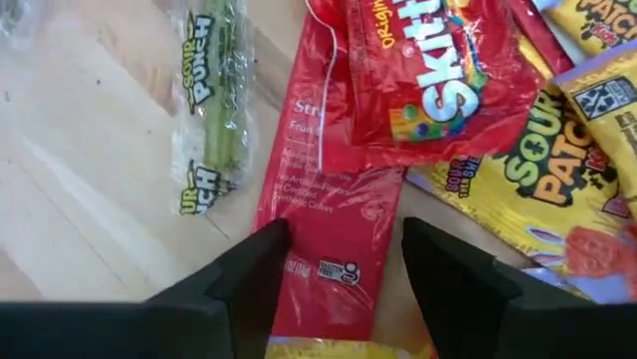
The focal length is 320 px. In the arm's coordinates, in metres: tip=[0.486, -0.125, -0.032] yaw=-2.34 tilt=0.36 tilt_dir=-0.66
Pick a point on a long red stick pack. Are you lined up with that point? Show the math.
Long red stick pack: pixel (328, 239)
Spot straight below the gripper: (349, 234)
Offset right in the picture ≈ -0.007 m
Offset up in the picture ≈ -0.001 m
Picture right, in the arm's axes = (cos(yaw), sin(yaw)) = (cos(-2.34), sin(-2.34)) = (-0.696, -0.718)
Picture up, in the arm's axes = (-sin(yaw), cos(yaw)) = (0.718, -0.696)
Move = offset right · picture right + offset up · picture up = -0.007 · (-0.696, -0.718) + (-0.001) · (0.718, -0.696) = (0.004, 0.006) m
New position = tip + move = (0.486, -0.125) + (0.004, 0.006) = (0.490, -0.119) m
Length of the move = √(0.004² + 0.006²) = 0.007 m
Lined up (within 0.02 m)? 0.007 < 0.02, so yes
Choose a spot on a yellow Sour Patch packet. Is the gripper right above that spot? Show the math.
Yellow Sour Patch packet: pixel (557, 189)
Spot straight below the gripper: (349, 234)
Offset right in the picture ≈ 0.058 m
Offset up in the picture ≈ 0.016 m
Picture right, in the arm's axes = (cos(yaw), sin(yaw)) = (cos(-2.34), sin(-2.34)) = (-0.696, -0.718)
Picture up, in the arm's axes = (-sin(yaw), cos(yaw)) = (0.718, -0.696)
Move = offset right · picture right + offset up · picture up = 0.058 · (-0.696, -0.718) + 0.016 · (0.718, -0.696) = (-0.029, -0.053) m
New position = tip + move = (0.486, -0.125) + (-0.029, -0.053) = (0.457, -0.178) m
Length of the move = √((-0.029)² + (-0.053)²) = 0.060 m
Lined up (within 0.02 m)? 0.060 ≥ 0.02, so no
